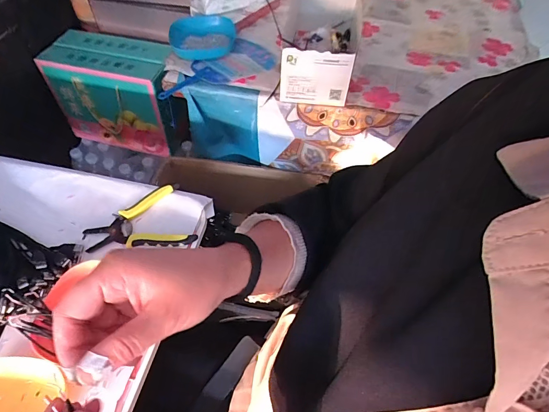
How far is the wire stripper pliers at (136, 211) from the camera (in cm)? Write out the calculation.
Edges: (86, 249), (197, 238)
Actual span across the view ≈ 17.3 cm
Span in the image = sqrt((197 - 86)^2 + (249 - 238)^2) = 112 px
Focal length ≈ 340 px
Depth = focal length * actual span / span in the image = 340 * 17.3 / 112 = 52.5 cm
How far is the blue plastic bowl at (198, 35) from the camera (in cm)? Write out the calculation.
Edges: (168, 38), (236, 38)
Actual span across the view ≈ 14.6 cm
Span in the image = 236 - 168 = 68 px
Depth = focal length * actual span / span in the image = 340 * 14.6 / 68 = 73.0 cm
